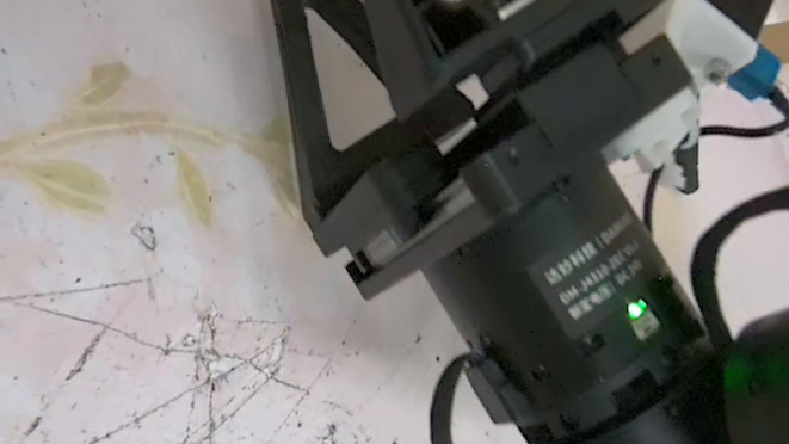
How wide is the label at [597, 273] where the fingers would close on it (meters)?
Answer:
0.020
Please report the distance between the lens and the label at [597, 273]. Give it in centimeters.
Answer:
19.3
